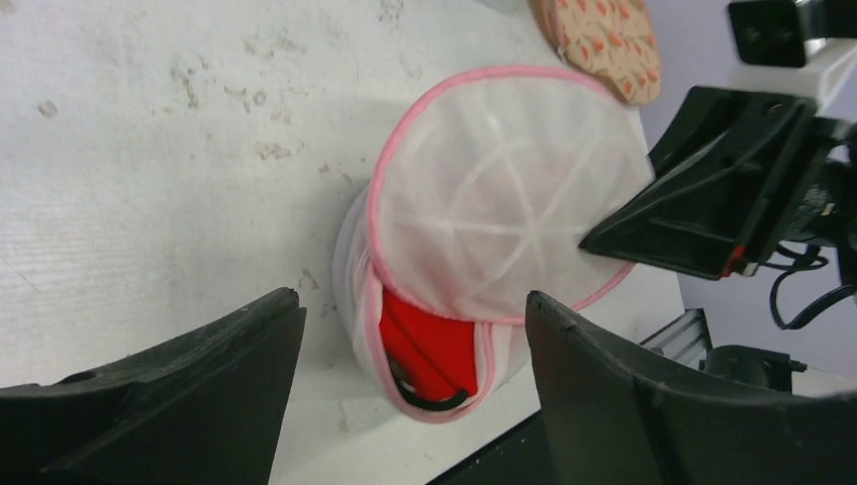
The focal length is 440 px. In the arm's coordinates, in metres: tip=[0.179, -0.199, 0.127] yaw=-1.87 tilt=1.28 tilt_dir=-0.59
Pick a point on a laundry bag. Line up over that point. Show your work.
Laundry bag: pixel (512, 162)
Going straight down, the gripper lands at: (262, 322)
Offset right in the image: about 0.057 m
Offset up in the image: about 0.070 m
Image right, in the arm's axes = (cos(yaw), sin(yaw)) = (cos(-1.87), sin(-1.87)) = (-0.295, -0.956)
Image up, in the arm's axes = (-sin(yaw), cos(yaw)) = (0.956, -0.295)
Move = offset right * image right + offset up * image up = 0.057 * (-0.295, -0.956) + 0.070 * (0.956, -0.295) = (0.050, -0.075) m
Target = tip + move = (0.179, -0.199) + (0.050, -0.075) = (0.229, -0.274) m
Length of the move = sqrt(0.050^2 + (-0.075)^2) = 0.090 m
Already lined up (within 0.02 m)? 0.090 >= 0.02, so no
